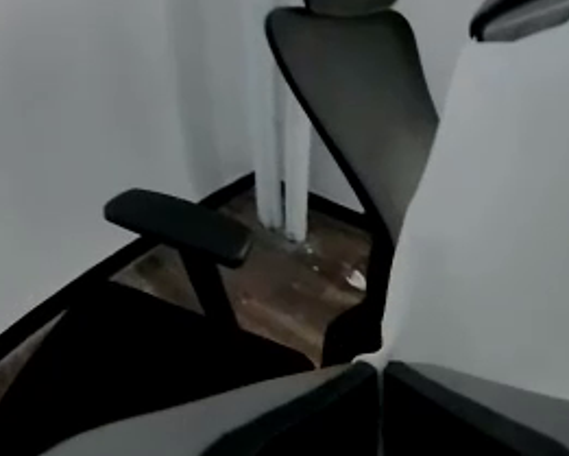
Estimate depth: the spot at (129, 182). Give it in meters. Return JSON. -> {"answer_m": 1.30}
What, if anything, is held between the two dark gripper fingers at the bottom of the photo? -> Nothing can clearly be seen held between the fingers, which look closed together.
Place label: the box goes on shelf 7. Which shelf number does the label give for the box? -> The label says the box goes on shelf 7.
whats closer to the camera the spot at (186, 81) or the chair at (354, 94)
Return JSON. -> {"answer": "chair at (354, 94)"}
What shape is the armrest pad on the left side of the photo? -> It is a long, flat pad with rounded ends.
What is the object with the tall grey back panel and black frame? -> It is an office chair.
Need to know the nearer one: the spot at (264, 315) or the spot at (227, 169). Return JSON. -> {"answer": "spot at (264, 315)"}
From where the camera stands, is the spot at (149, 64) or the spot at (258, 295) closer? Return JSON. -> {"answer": "spot at (149, 64)"}
